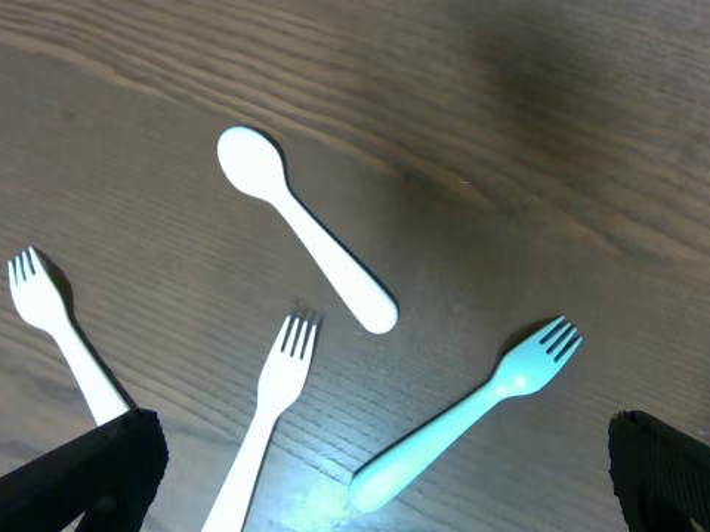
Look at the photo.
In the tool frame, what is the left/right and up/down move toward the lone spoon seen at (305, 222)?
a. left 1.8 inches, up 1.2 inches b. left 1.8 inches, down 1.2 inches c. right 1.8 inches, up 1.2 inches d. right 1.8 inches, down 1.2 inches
b.

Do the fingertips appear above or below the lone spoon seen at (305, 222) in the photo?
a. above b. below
b.

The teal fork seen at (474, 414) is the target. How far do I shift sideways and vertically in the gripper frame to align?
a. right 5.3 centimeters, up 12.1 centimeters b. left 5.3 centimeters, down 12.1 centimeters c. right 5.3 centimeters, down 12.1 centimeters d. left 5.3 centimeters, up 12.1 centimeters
c.

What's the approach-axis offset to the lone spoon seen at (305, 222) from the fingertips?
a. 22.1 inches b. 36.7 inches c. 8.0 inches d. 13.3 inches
c.

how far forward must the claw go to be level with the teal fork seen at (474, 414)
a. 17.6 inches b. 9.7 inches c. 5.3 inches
c.

